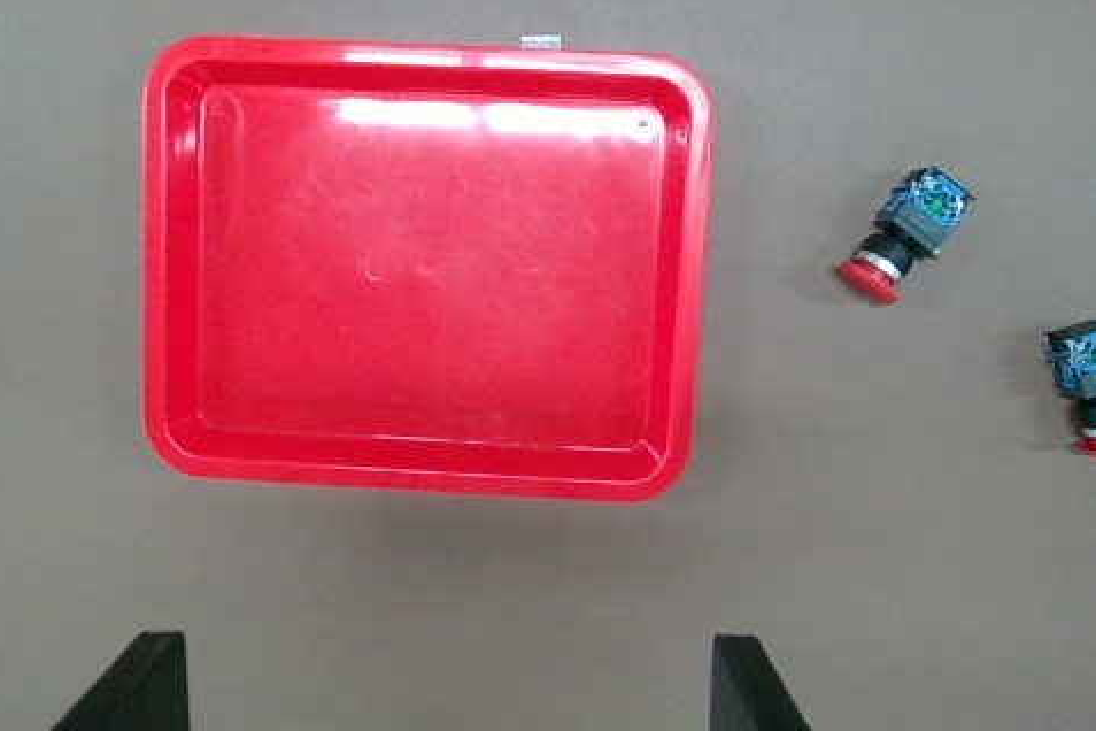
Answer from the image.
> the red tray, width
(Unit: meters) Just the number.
0.329
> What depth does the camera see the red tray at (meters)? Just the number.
0.551
